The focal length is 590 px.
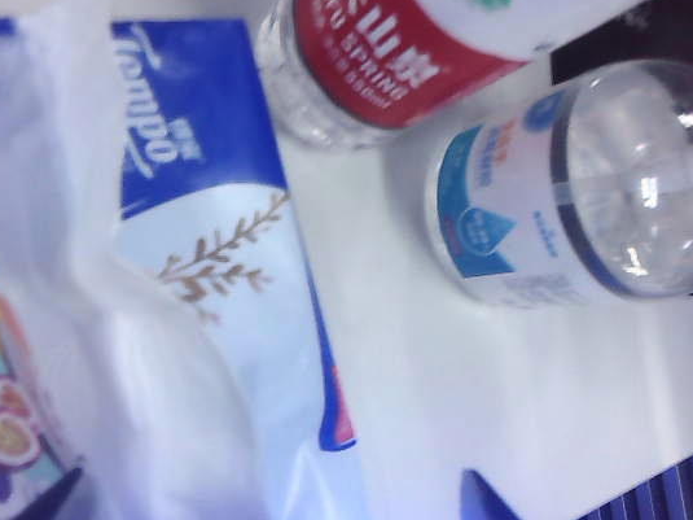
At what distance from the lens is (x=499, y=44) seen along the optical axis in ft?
0.467

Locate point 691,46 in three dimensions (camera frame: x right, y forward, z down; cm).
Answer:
(21.3, 36.7, -13.2)

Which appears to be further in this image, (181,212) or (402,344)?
(402,344)

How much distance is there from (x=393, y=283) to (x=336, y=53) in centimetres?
9.7

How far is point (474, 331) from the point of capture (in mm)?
253

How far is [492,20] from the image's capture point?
0.440 feet

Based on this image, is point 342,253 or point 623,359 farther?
point 623,359

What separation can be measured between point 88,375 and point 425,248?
15.6 centimetres

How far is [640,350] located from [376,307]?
6.49 inches

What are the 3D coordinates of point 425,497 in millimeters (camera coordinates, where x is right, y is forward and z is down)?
(30, 231, 91)

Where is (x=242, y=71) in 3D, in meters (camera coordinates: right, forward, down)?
(-0.026, 0.147, -0.048)

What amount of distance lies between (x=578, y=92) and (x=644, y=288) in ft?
0.227

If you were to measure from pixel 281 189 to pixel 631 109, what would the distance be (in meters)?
0.121

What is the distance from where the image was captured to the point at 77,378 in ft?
0.378

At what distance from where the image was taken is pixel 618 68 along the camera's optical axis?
0.200m

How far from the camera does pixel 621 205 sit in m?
0.190

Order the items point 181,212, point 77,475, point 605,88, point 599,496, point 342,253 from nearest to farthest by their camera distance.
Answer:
point 77,475, point 181,212, point 605,88, point 342,253, point 599,496

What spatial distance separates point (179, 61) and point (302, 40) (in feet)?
0.174

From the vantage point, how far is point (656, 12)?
0.350 metres

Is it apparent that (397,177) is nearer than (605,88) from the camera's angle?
No

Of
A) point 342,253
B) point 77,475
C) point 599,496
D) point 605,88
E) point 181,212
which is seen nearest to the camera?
point 77,475

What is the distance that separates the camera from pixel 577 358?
0.285 m

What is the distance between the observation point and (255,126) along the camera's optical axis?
5.79 inches
